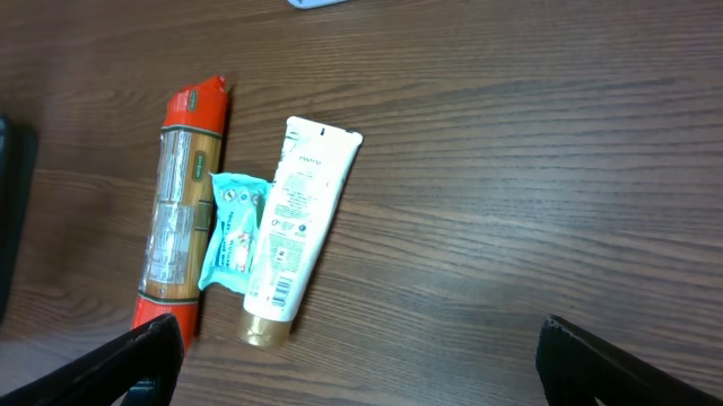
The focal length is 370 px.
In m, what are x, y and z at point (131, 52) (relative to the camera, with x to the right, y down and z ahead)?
(-0.321, -0.211, 0.514)

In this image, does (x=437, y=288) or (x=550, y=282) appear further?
(x=437, y=288)

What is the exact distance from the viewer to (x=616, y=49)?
289 millimetres

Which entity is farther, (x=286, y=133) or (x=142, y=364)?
(x=286, y=133)

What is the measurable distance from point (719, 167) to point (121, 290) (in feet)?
1.97

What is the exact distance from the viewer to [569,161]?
0.951 ft

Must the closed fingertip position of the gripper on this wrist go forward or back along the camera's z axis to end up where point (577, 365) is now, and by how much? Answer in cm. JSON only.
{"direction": "back", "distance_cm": 1.7}

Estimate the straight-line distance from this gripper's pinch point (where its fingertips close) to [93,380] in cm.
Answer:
5.6

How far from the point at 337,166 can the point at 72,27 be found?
1.800 ft

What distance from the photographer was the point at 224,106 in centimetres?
41.5

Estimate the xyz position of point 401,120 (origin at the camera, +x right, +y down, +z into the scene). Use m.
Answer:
(0.041, -0.077, 0.348)

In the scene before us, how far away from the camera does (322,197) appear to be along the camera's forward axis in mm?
345

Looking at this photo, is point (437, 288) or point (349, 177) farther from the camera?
point (349, 177)

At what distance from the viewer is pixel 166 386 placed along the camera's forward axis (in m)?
0.09

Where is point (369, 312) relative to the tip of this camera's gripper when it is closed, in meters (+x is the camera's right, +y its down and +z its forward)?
(0.011, 0.067, 0.238)

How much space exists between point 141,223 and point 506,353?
17.15 inches

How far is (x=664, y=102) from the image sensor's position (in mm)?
272

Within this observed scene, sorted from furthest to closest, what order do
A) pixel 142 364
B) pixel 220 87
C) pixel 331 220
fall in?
pixel 220 87 > pixel 331 220 > pixel 142 364

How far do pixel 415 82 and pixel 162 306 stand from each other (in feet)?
1.10

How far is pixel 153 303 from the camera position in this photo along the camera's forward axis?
1.221 feet

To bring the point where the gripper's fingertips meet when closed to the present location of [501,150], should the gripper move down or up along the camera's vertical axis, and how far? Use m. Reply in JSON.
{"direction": "up", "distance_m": 0.078}

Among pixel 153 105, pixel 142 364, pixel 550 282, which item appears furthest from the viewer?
pixel 153 105

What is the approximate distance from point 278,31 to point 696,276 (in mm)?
443

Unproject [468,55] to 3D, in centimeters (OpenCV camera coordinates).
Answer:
(10.0, -13.3, 33.3)

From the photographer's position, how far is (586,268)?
0.28 m

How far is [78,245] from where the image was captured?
0.50 metres

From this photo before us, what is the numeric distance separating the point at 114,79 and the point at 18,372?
0.43 meters
